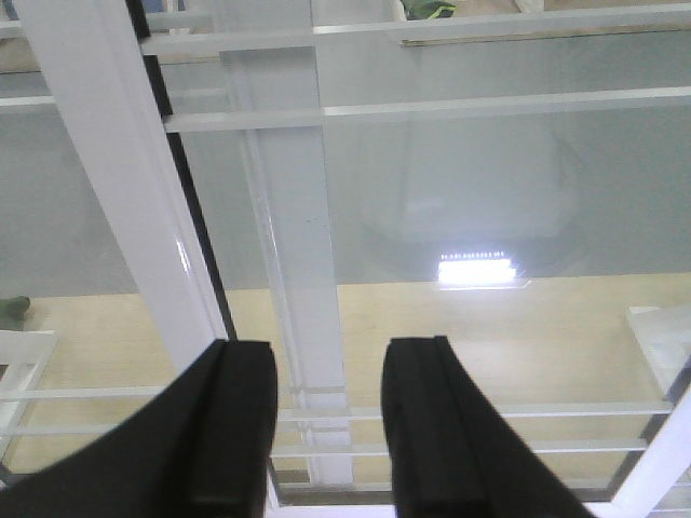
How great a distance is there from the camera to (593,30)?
1.222 feet

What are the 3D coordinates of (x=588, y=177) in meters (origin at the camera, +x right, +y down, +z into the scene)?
(0.220, -0.050, 0.469)

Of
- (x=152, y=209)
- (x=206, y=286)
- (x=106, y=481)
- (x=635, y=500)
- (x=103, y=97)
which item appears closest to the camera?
(x=106, y=481)

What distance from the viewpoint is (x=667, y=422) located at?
2.501 ft

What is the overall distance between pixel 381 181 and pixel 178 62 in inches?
7.68

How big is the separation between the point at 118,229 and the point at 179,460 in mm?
450

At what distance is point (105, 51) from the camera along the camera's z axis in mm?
374

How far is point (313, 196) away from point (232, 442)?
15.47 inches

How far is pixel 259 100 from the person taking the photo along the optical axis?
1.337ft

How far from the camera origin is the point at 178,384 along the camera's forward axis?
94mm

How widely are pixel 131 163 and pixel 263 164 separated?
0.358ft

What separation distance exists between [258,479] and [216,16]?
35.1 cm

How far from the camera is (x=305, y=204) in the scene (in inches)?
18.80

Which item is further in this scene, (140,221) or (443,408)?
(140,221)

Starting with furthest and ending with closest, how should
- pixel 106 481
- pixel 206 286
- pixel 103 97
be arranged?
pixel 206 286 > pixel 103 97 > pixel 106 481

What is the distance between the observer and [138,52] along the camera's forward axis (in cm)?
38.3

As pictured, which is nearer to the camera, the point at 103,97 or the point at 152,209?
the point at 103,97

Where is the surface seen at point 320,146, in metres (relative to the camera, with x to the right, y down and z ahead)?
(-0.012, -0.072, 0.437)

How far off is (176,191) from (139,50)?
0.14m

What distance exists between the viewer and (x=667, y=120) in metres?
0.43

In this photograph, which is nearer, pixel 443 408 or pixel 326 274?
pixel 443 408

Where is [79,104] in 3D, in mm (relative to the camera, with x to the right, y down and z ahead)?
(-189, -96, 398)

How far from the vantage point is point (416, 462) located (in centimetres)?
7.8
